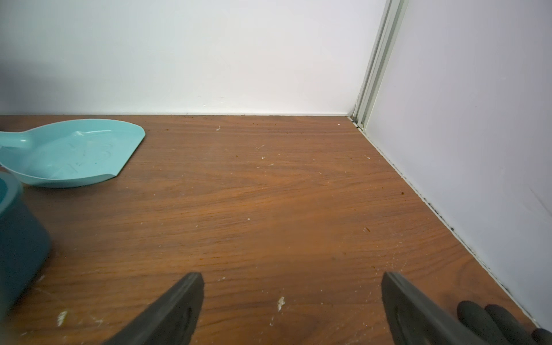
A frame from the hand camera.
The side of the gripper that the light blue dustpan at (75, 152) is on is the left.
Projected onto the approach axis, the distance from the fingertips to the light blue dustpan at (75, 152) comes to 21.3 centimeters.
